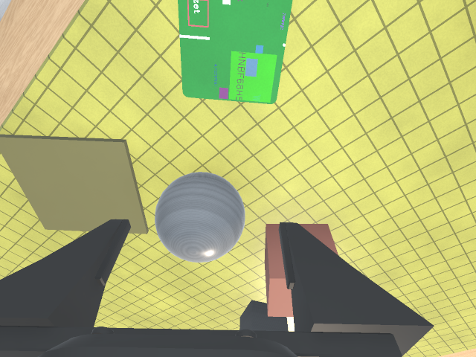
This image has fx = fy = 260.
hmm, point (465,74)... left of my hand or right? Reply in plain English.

Relative to my fingers, point (465,74) is on my right.

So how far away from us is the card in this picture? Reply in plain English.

The card lies at roughly 13.5cm from the camera.

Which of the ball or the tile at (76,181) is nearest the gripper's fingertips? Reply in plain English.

Between the ball and the tile at (76,181), the closer to the fingers is the ball.

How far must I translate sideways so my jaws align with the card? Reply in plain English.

Measured left/right from the fingertips, the card sits 1.1cm right.

